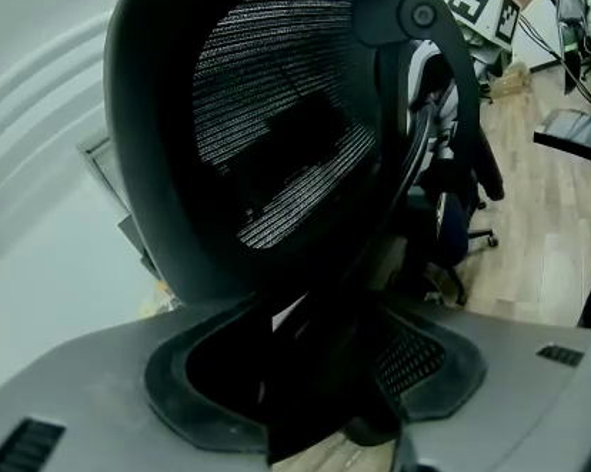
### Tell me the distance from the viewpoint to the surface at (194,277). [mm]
107

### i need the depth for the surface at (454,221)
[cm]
61.1

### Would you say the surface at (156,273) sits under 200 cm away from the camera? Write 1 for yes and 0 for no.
1

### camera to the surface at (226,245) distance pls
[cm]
10.6

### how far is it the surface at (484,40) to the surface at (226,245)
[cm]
34.1

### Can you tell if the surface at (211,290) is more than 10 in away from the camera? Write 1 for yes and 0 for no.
0

